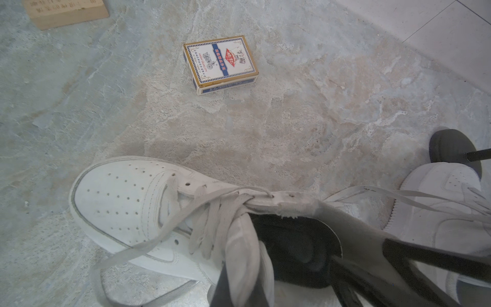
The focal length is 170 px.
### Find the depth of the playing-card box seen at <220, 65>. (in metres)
0.221 metres.

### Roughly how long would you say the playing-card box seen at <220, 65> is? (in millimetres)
around 86 millimetres

